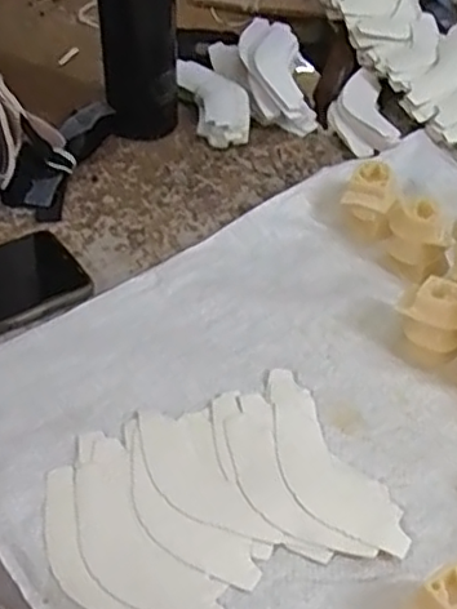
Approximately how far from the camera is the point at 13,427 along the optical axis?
18.29 inches

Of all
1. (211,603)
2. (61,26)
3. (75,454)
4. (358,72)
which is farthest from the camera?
(61,26)

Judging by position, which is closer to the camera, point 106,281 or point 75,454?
point 75,454

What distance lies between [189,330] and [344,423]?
0.127 meters

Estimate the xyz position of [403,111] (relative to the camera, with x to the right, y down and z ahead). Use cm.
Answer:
(17.1, -18.8, 72.8)

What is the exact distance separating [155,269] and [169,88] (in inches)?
7.58

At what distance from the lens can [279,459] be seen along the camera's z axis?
450 millimetres

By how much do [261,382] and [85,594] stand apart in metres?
0.171

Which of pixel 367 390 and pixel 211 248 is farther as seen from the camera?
pixel 211 248

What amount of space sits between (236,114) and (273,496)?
0.373 m

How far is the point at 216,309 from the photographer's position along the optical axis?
542mm

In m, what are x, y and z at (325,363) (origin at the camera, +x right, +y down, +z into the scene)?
(0.067, 0.040, 0.512)

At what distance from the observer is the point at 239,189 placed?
2.123ft

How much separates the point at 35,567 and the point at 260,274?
26.2 centimetres

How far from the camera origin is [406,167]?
65.7 cm

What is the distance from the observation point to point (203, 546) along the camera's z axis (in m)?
0.413

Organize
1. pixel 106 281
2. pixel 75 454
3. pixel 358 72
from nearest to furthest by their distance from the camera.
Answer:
pixel 75 454
pixel 106 281
pixel 358 72

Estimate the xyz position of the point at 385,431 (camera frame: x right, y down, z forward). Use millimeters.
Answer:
(100, 81, 473)

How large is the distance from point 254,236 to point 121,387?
0.173 m

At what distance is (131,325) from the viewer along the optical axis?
528 mm

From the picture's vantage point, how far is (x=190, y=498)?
0.433m

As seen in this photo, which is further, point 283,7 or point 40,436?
point 283,7

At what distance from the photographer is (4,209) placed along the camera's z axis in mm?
610
